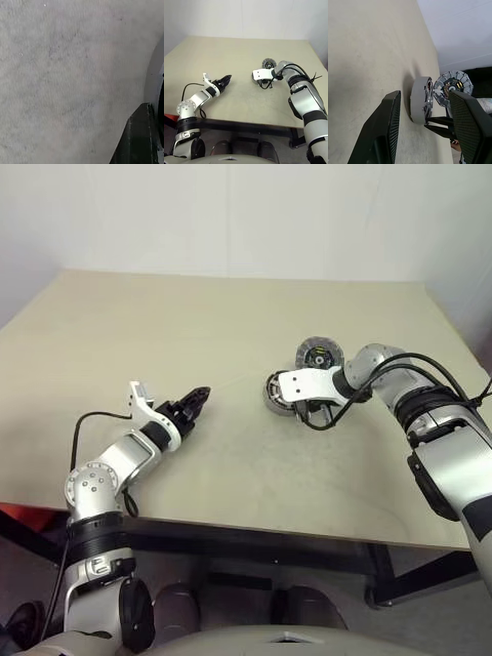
how much farther pixel (124, 8) is than pixel (125, 154):
0.062 metres
farther from lens, pixel (136, 142) or pixel (32, 139):
pixel (32, 139)
straight-line distance pixel (36, 139) to pixel (61, 82):
0.027 metres
pixel (36, 139) z distance from camera:
0.136 metres
pixel (83, 1) range from camera:
0.132 metres
